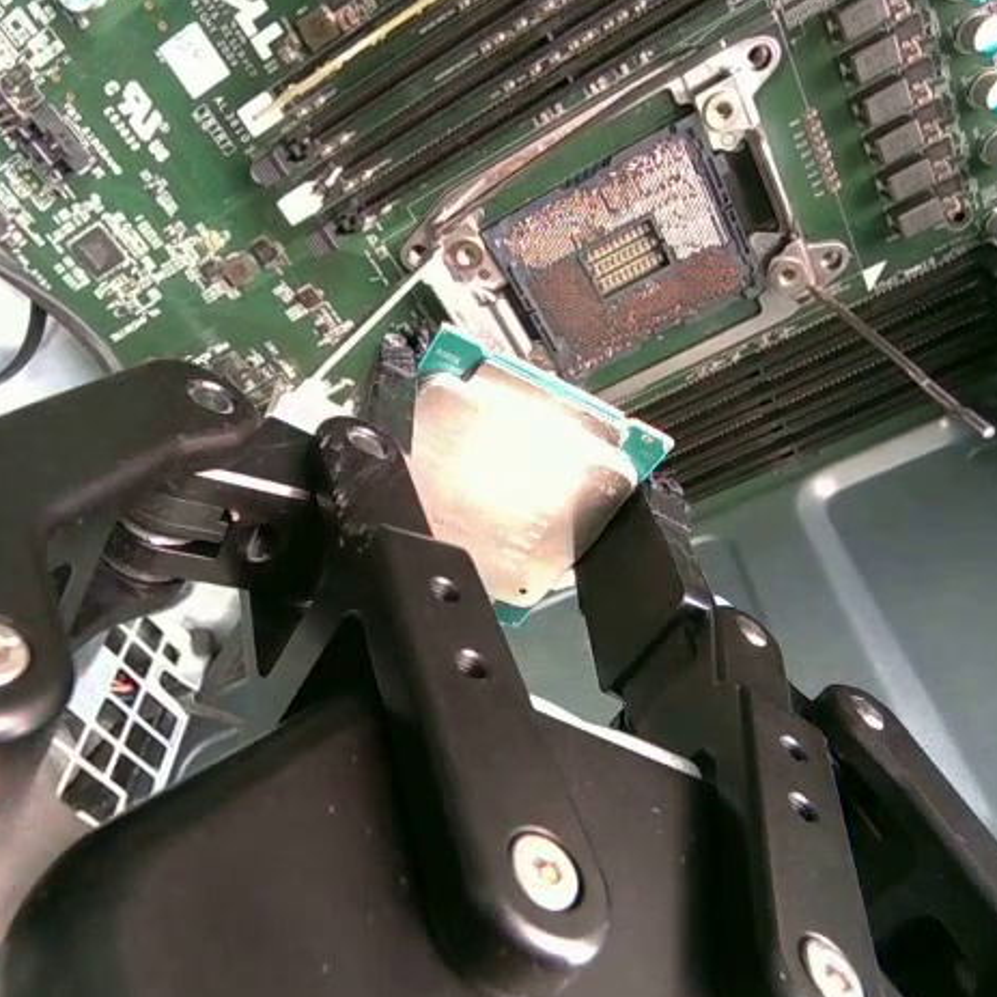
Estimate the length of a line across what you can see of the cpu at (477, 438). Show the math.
Actual size ≈ 4.4 cm
Endpoints: (404, 379), (596, 535)
Size in the image = √((596 − 404)² + (535 − 379)²) = 247 px
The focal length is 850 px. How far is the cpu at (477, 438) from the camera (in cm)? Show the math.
Distance from the camera = focal length × actual size / size in the image = 850 × 4.4 / 247 = 15.1 cm
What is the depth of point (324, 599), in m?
0.103
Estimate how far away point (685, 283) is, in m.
0.227
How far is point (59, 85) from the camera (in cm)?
20.4
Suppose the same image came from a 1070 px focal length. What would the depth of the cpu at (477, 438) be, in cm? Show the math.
Distance from the camera = focal length × actual size / size in the image = 1070 × 4.4 / 247 = 19.1 cm
